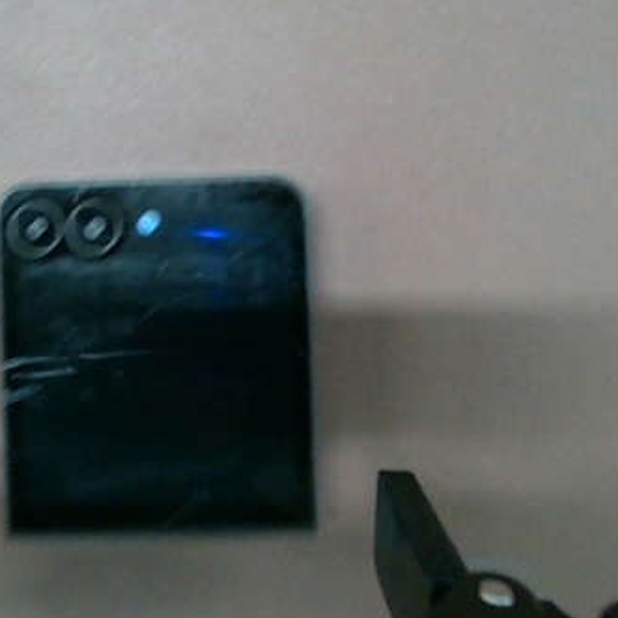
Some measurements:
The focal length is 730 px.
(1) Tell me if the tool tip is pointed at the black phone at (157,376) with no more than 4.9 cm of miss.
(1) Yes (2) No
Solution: 1
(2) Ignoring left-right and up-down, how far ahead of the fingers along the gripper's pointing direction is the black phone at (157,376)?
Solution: 0.007 m
